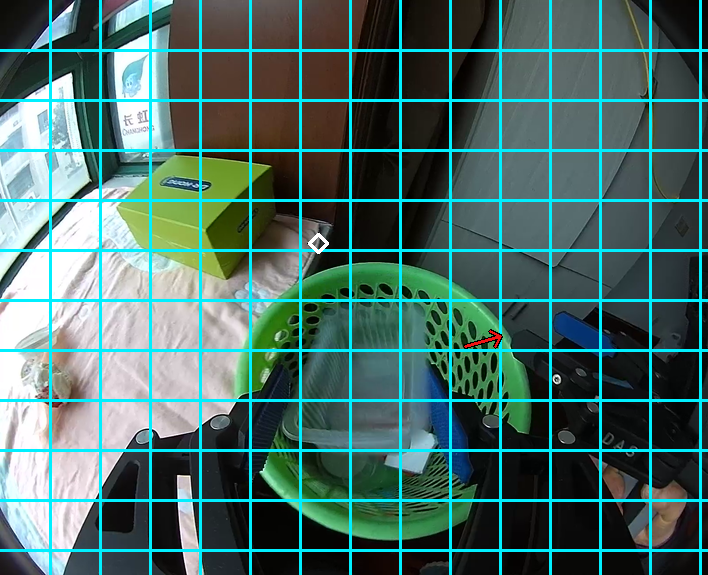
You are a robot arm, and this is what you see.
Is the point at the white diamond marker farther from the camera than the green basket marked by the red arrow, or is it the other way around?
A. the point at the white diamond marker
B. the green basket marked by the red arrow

A. the point at the white diamond marker

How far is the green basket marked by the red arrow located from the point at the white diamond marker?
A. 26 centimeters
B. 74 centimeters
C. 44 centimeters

A. 26 centimeters

